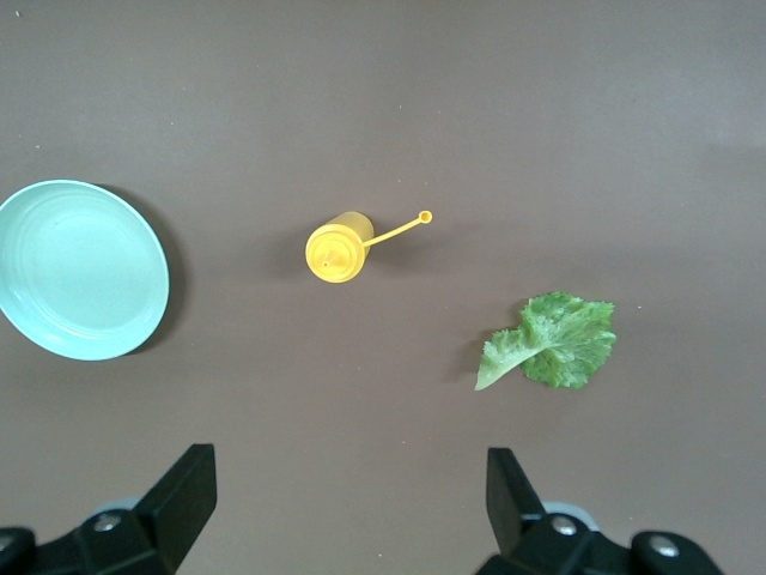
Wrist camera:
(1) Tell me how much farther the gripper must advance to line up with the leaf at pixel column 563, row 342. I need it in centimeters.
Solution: Around 34.0 centimeters forward.
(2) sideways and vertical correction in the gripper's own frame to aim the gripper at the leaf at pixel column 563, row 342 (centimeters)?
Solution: Move 20.9 centimeters right and 3.8 centimeters down.
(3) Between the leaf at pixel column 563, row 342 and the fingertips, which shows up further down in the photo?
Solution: In the photo, the fingertips appear further down.
